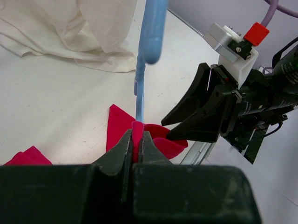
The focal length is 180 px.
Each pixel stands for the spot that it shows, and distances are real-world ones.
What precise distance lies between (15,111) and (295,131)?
830 millimetres

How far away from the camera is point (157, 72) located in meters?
0.56

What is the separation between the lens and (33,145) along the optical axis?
37.2cm

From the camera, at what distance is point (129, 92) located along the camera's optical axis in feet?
1.64

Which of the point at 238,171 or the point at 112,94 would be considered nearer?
the point at 238,171

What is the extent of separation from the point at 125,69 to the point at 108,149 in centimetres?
23.6

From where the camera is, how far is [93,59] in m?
0.49

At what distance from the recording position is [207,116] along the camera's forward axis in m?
0.26

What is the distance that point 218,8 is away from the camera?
26.38 inches

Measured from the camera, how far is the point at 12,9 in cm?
48.2

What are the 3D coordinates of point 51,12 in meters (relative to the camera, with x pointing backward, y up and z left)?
(-0.447, 0.249, 0.233)

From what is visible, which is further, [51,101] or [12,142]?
[51,101]

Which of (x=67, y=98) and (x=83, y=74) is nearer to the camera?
(x=67, y=98)

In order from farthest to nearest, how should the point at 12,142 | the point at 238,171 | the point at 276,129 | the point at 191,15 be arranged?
the point at 191,15 > the point at 276,129 > the point at 12,142 > the point at 238,171

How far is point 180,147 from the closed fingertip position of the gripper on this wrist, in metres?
0.16

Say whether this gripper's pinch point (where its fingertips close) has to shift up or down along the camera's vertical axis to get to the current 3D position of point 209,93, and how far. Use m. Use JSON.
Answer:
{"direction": "up", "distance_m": 0.048}

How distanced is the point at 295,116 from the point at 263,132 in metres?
0.19

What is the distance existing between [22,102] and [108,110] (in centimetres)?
19.3

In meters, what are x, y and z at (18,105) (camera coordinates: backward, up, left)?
(-0.405, 0.019, 0.284)

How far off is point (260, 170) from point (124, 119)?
1.341 ft

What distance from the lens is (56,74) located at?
0.46m

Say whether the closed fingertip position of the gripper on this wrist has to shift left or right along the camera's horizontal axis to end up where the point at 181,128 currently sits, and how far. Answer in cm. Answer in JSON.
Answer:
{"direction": "right", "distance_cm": 5.9}

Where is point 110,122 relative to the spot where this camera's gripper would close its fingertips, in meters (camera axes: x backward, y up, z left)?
(-0.295, -0.004, 0.080)

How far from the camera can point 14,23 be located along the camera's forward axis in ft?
1.52

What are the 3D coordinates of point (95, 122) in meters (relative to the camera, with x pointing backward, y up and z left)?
(-0.438, -0.021, 0.119)

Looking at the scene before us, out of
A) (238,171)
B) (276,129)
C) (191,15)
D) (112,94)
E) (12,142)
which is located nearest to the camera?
(238,171)

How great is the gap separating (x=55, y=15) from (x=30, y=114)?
0.25m
